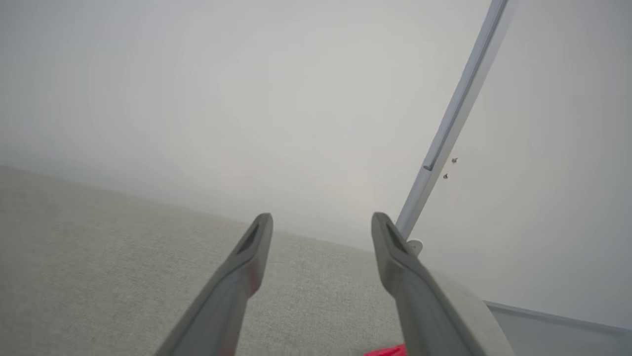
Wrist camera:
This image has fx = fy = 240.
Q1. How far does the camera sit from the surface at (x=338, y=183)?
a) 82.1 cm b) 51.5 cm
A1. b

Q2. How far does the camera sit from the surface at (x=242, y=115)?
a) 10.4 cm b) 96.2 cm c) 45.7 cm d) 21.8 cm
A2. c

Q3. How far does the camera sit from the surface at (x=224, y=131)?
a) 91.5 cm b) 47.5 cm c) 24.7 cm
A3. b

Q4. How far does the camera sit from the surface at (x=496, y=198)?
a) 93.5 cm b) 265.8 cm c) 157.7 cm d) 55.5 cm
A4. d

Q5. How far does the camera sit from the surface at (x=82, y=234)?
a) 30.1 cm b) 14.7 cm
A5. a

